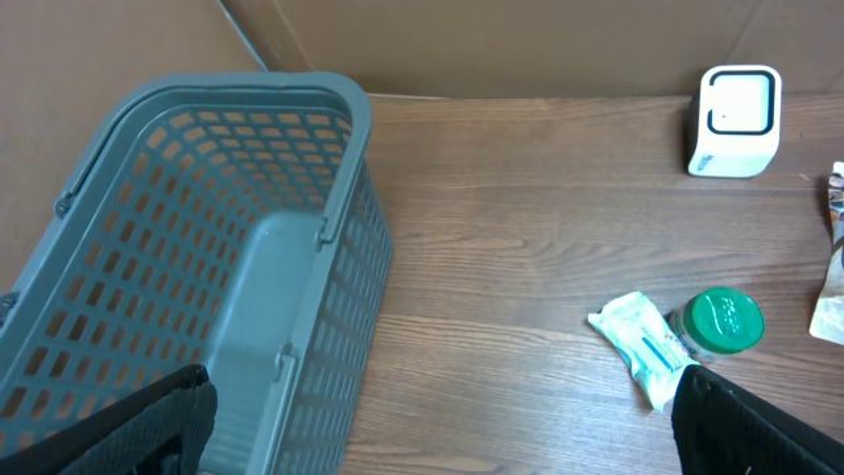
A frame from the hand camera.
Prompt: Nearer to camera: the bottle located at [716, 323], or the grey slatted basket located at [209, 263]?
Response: The bottle.

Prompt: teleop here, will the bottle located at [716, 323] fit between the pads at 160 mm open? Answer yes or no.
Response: Yes.

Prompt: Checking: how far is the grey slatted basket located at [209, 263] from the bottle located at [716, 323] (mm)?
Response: 618 mm.

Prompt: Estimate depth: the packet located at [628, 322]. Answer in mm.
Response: 517 mm.

